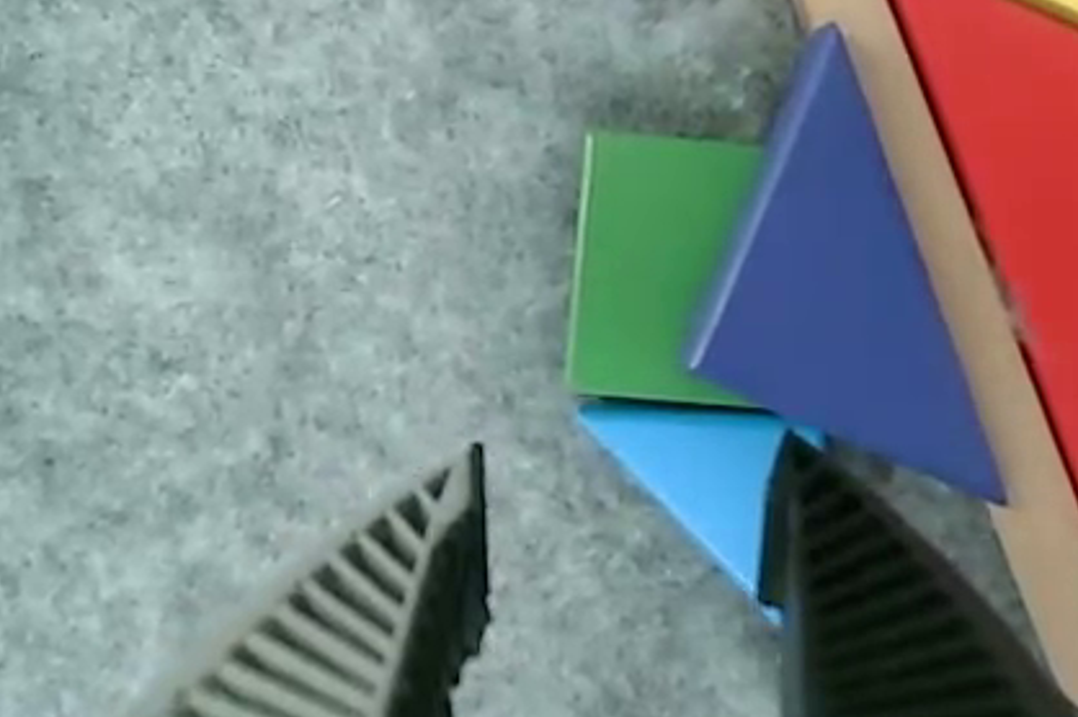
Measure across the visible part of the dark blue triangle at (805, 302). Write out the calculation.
Real span ≈ 3.1 cm
Edges: (689, 344), (922, 261)
Span in pixels = sqrt((922 - 689)^2 + (344 - 261)^2) = 247 px
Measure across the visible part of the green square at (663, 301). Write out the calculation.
Real span ≈ 3.4 cm
Edges: (657, 398), (675, 138)
Span in pixels = sqrt((675 - 657)^2 + (398 - 138)^2) = 261 px
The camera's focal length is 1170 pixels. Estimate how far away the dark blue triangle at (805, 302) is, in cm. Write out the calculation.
Depth = focal length * real span / span in pixels = 1170 * 3.1 / 247 = 14.7 cm
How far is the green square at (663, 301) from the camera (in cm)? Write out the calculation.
Depth = focal length * real span / span in pixels = 1170 * 3.4 / 261 = 15.2 cm
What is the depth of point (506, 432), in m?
0.167
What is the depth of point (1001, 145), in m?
0.149
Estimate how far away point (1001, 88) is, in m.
0.149
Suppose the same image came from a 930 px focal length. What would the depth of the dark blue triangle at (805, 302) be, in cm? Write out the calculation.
Depth = focal length * real span / span in pixels = 930 * 3.1 / 247 = 11.7 cm
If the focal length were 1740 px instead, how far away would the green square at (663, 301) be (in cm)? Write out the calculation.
Depth = focal length * real span / span in pixels = 1740 * 3.4 / 261 = 22.7 cm
